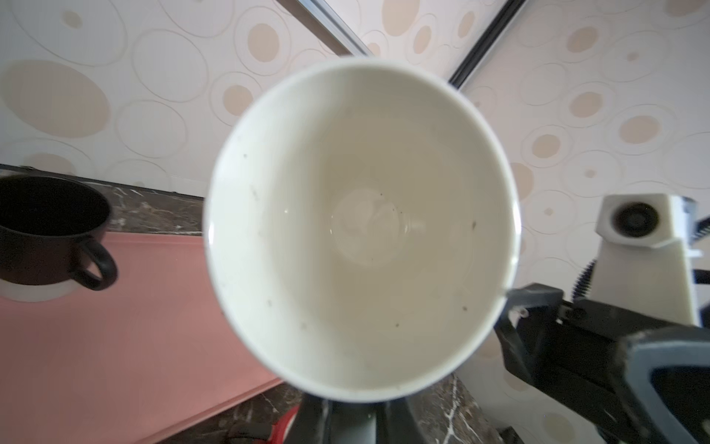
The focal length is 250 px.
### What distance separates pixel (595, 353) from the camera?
I'd say 16.1cm.

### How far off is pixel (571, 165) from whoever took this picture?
About 60.1cm from the camera.

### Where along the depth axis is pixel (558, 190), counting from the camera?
Pixel (558, 190) sits about 61.4cm away.

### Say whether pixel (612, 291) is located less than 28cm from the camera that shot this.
yes

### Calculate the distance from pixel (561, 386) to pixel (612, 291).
Straight line: 7.1cm.

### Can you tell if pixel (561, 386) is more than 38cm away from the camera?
no

